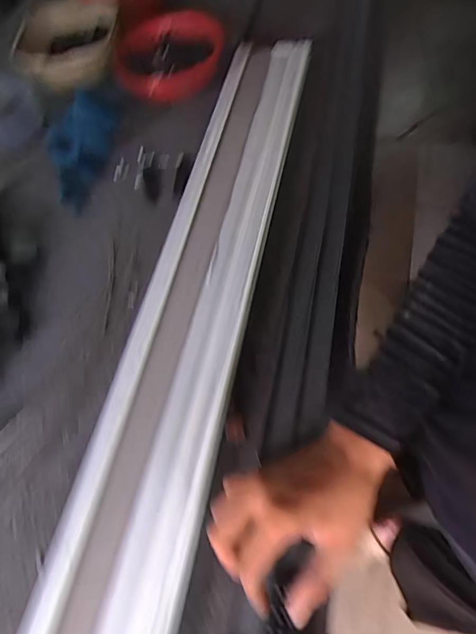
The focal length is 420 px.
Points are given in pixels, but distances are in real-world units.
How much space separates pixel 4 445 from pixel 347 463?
38.0cm

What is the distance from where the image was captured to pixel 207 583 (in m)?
0.40

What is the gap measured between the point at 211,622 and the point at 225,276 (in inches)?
14.37

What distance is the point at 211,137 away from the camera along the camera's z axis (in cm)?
69.0

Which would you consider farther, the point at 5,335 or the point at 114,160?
the point at 114,160

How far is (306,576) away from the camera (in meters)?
0.35

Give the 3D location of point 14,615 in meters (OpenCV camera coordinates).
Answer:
(-0.205, 0.273, 0.388)

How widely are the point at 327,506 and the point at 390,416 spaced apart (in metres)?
0.09

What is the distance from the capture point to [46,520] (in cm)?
43.0

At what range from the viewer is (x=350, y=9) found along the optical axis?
111.5 centimetres

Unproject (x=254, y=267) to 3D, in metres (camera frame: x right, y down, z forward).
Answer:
(0.022, -0.066, 0.564)

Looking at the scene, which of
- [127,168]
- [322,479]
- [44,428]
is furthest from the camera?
[127,168]

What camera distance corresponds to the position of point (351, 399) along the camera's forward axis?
0.38m

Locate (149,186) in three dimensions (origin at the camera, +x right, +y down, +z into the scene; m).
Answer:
(-0.135, -0.198, 0.646)

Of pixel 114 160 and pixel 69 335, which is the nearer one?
pixel 69 335

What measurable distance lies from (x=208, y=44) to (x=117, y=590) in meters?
0.87

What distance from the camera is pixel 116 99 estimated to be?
68.2 centimetres

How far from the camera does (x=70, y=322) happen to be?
0.54 m

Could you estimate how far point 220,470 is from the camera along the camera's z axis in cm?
44.2

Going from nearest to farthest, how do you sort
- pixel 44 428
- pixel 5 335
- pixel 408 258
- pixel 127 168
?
1. pixel 44 428
2. pixel 5 335
3. pixel 127 168
4. pixel 408 258

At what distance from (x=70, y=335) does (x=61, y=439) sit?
0.421ft

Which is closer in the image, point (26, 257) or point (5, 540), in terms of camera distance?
point (5, 540)

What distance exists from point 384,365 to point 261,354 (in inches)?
6.05
